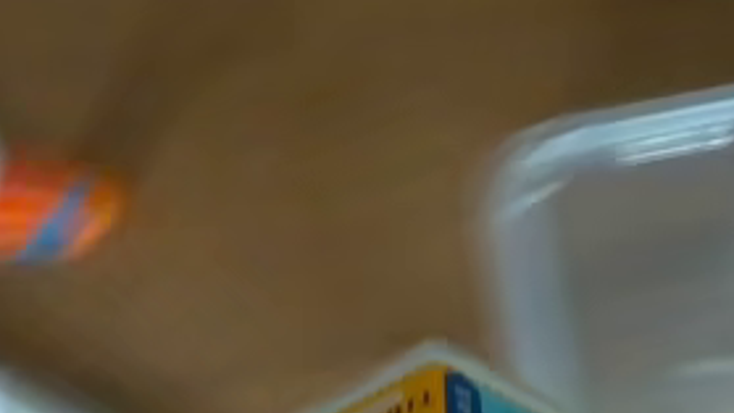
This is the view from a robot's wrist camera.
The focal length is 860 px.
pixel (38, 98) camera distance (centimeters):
33.4
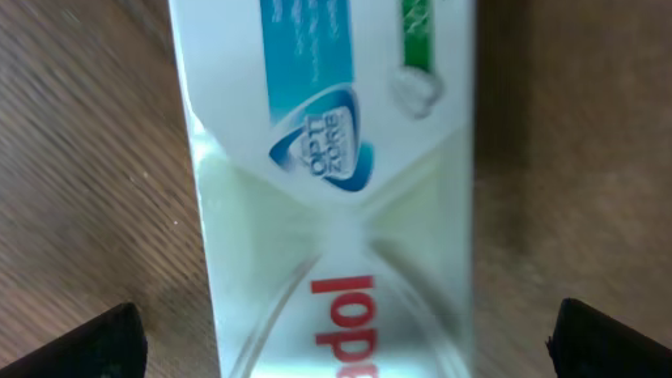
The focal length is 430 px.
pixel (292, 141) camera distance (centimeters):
7.2
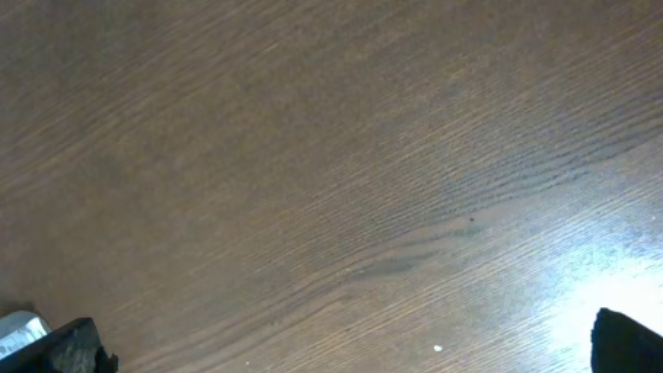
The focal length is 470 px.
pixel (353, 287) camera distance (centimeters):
32.0
